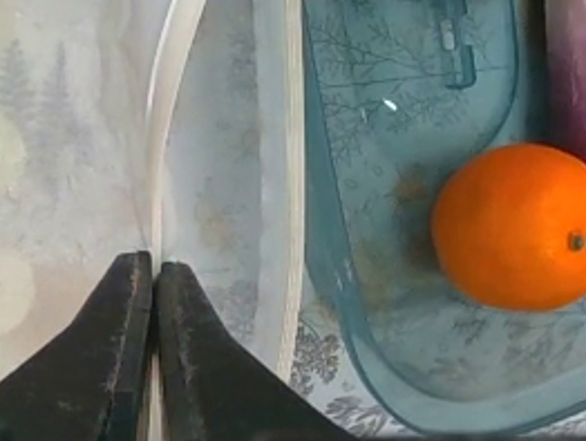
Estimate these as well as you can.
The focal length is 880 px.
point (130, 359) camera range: 0.098 meters
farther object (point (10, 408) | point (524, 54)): Point (524, 54)
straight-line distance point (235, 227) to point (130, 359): 0.282 meters
